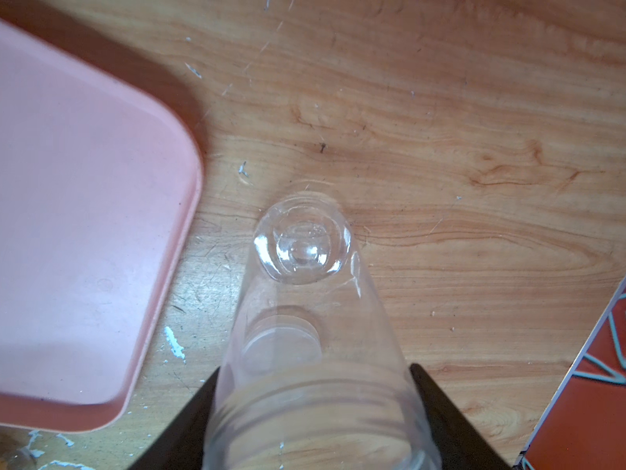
the depth at the spot at pixel column 618, row 259?
1. 21.8 cm
2. 44.3 cm
3. 183.4 cm
4. 90.1 cm
1
What is the depth value of the spot at pixel column 297, row 102?
1. 20.2 cm
2. 29.0 cm
3. 14.1 cm
4. 41.5 cm
3
Is the separation between the spot at pixel column 8, row 107 and the camera under 20 cm?
1. No
2. Yes
2
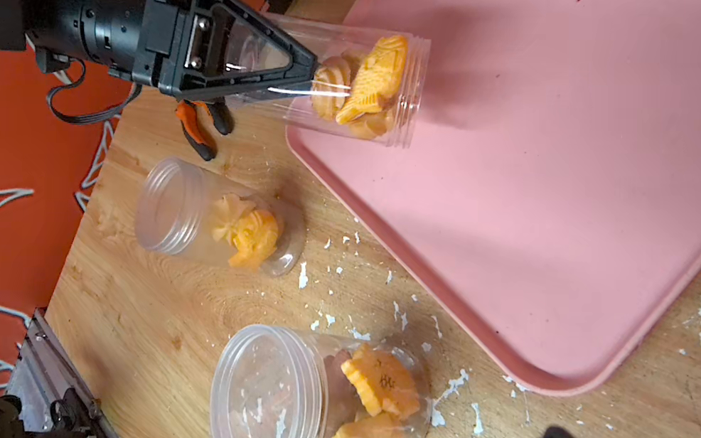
the depth at the spot at pixel column 301, row 227?
1. 11.0 cm
2. 26.4 cm
3. 17.0 cm
4. 40.9 cm
4
What is the depth value of the spot at pixel column 433, row 195?
1. 19.1 cm
2. 33.5 cm
3. 10.9 cm
2
Is the separation between the spot at pixel column 85, row 396 and the camera under 80 cm?
1. Yes
2. No
1
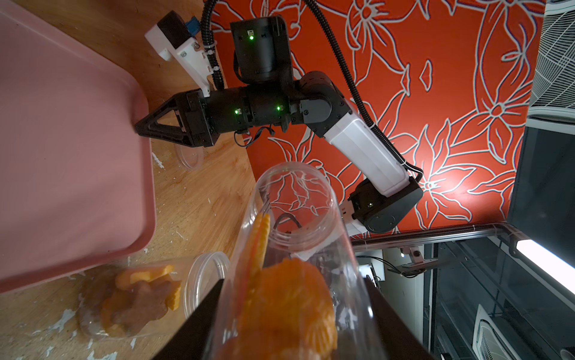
the depth at the spot at pixel column 143, row 327?
1. 20.0 cm
2. 9.8 cm
3. 2.4 cm
4. 4.8 cm
1
What is the depth value of the spot at pixel column 410, row 108?
1. 10.0 cm
2. 68.2 cm
3. 36.0 cm
4. 19.0 cm
2
Is the separation between the spot at pixel column 158, row 151 and the camera under 70 cm?
1. No
2. Yes
2
